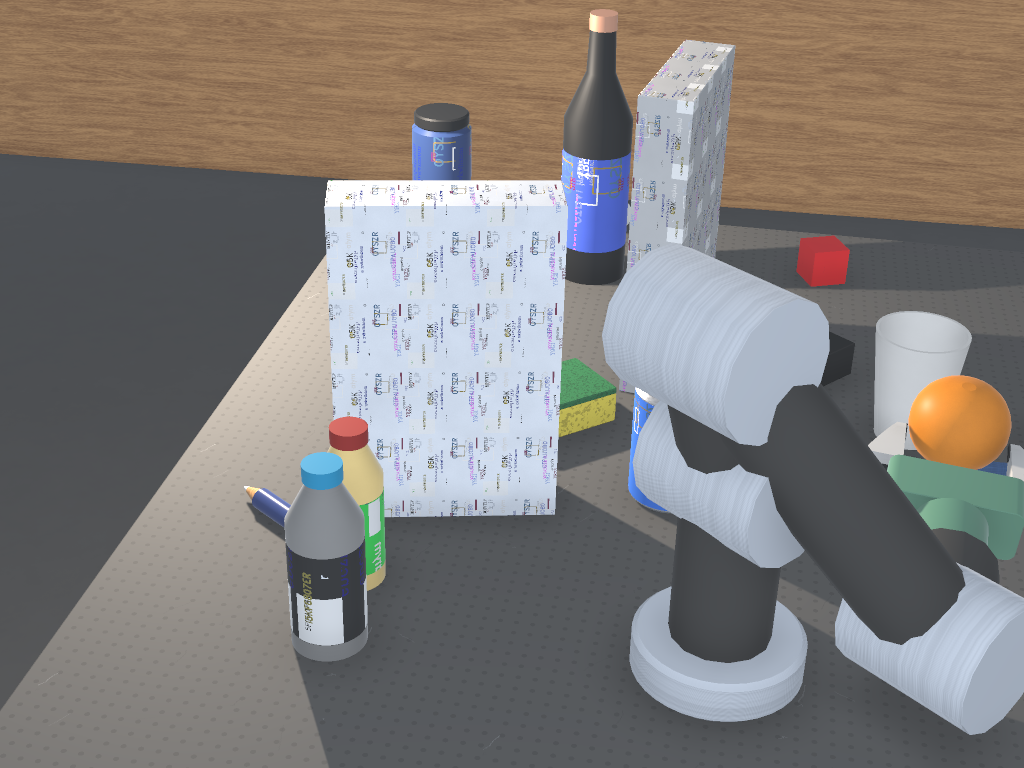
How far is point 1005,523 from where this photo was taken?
3.712 feet

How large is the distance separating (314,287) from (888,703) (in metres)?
0.844

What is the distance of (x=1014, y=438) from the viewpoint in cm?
142.8

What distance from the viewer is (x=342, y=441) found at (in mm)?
1139

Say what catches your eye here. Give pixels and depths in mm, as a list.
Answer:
- bottle (597, 162): 1634 mm

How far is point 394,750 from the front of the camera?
104.0 centimetres

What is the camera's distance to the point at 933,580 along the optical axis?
39.35 inches

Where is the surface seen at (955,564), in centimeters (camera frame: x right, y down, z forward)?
(30.4, 12.4, 102.7)

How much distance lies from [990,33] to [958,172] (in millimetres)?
364

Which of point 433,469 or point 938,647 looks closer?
point 938,647

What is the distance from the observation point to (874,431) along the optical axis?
4.695 feet

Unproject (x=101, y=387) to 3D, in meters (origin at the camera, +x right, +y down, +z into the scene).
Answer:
(-0.842, 0.007, 3.077)

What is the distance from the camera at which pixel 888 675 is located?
103.9 cm

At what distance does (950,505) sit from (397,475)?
449 millimetres

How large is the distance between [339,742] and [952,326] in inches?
27.83

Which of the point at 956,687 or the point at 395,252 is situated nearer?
the point at 956,687

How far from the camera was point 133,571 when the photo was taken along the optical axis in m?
1.214

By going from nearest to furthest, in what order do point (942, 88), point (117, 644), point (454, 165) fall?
point (117, 644) → point (454, 165) → point (942, 88)
